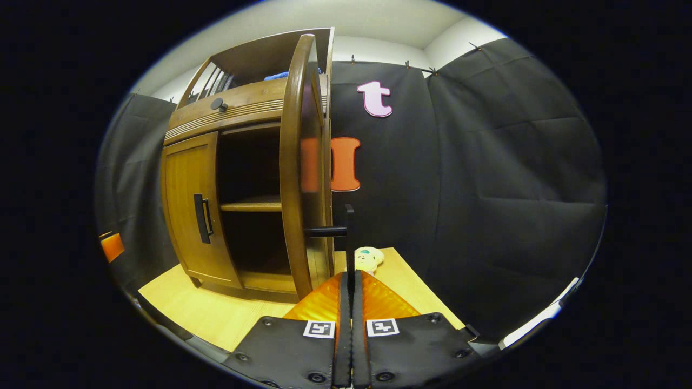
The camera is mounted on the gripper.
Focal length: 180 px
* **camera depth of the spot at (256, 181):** 731 mm.
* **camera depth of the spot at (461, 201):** 815 mm.
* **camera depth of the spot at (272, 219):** 794 mm.
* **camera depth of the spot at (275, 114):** 354 mm.
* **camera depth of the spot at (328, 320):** 69 mm.
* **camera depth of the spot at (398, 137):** 968 mm.
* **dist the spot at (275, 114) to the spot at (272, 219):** 593 mm.
